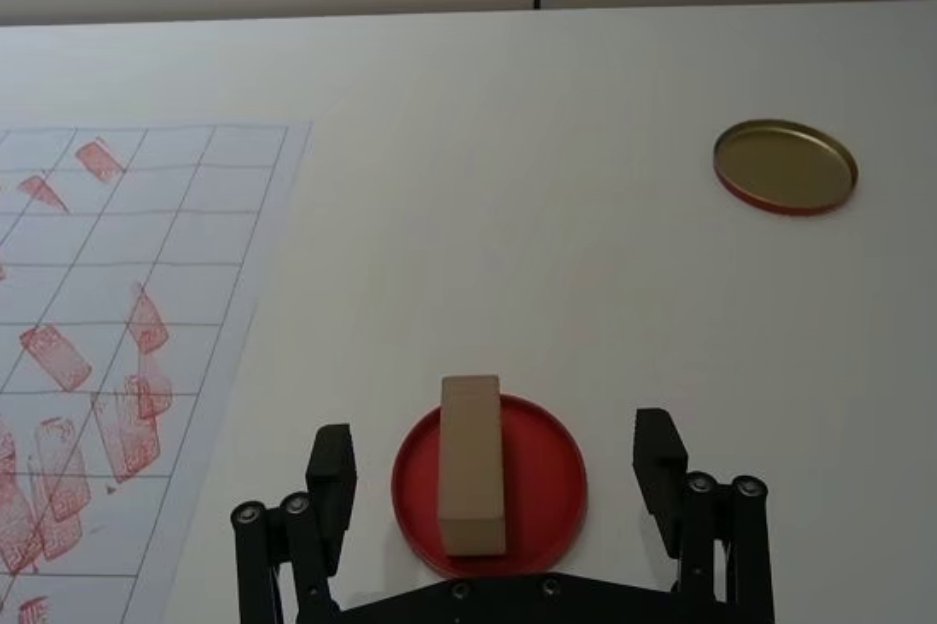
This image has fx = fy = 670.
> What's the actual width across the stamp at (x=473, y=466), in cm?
1.8 centimetres wide.
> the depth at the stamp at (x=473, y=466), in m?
The stamp at (x=473, y=466) sits about 0.195 metres away.
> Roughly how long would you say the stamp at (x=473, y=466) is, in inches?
Around 2.1 inches, longest side.
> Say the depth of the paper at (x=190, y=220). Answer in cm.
Its depth is about 31.8 centimetres.
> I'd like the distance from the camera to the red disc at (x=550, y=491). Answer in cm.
It's 22.4 centimetres away.
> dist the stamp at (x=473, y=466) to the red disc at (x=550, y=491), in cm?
About 4.2 centimetres.
